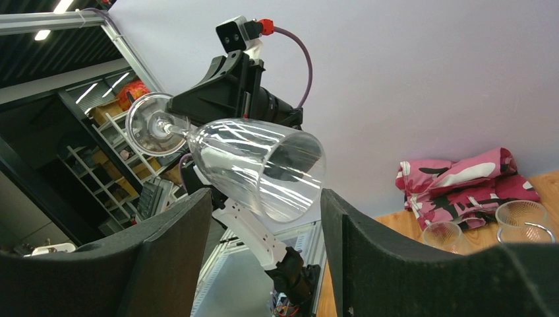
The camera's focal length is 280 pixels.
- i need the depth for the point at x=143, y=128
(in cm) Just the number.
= 30.5
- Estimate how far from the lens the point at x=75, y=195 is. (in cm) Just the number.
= 413.4
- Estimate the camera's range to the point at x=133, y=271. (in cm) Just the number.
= 6.8
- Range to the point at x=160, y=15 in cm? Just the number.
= 80.5
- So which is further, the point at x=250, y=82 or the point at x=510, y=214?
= point at x=510, y=214
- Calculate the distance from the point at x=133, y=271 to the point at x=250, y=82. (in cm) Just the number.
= 31.9
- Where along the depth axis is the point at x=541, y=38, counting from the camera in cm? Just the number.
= 58.4
